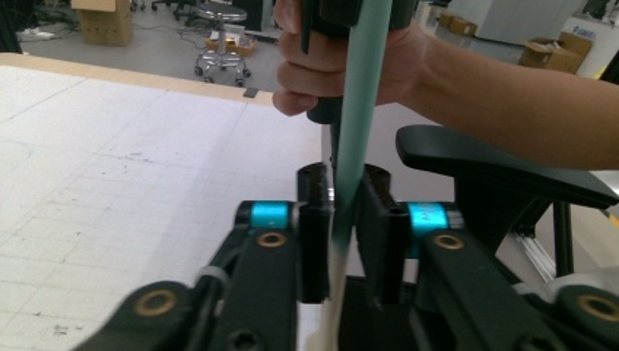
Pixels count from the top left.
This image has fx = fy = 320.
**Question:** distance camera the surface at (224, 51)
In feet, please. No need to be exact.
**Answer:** I'd estimate 8 ft.

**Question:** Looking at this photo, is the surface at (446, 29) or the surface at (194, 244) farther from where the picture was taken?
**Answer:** The surface at (446, 29) is farther.

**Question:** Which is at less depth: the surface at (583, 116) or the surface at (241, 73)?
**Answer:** It looks like the surface at (583, 116) is nearer.

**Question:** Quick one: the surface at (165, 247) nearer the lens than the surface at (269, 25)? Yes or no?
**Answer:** yes

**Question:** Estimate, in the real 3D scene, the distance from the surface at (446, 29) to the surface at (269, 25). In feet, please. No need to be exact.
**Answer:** Best guess: 8 ft.

